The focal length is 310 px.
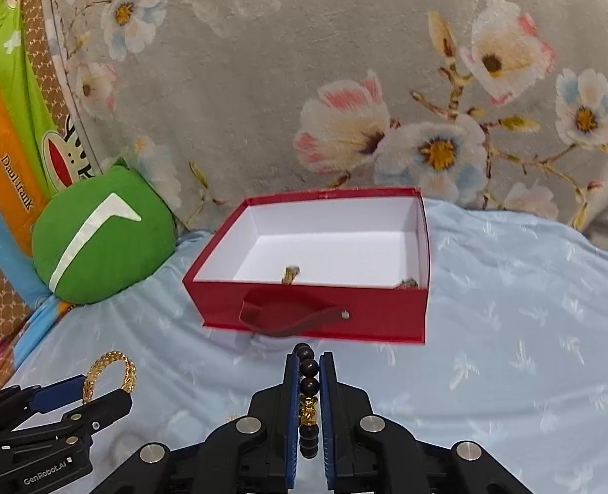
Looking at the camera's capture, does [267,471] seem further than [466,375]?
No

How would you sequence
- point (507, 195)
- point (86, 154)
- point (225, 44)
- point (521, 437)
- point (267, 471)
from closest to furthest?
point (267, 471) → point (521, 437) → point (225, 44) → point (507, 195) → point (86, 154)

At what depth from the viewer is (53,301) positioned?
0.538 metres

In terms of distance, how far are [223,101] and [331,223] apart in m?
0.308

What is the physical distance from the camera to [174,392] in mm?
341

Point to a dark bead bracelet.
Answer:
(309, 403)

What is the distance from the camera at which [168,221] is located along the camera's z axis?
68.3 centimetres

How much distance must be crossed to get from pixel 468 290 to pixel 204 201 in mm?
561

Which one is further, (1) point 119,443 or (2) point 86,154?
(2) point 86,154

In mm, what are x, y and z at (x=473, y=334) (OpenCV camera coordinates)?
(221, 108, 351)

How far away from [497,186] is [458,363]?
0.378 m

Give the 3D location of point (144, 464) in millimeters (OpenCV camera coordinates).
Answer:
(-36, 46, 49)

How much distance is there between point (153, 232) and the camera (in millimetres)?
646

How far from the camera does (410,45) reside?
39.2cm

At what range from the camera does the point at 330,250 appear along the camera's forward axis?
54.9 cm

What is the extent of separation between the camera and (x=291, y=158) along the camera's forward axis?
1.907ft

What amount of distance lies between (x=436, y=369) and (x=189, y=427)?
29.4 cm

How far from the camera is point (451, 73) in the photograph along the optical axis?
1.317ft
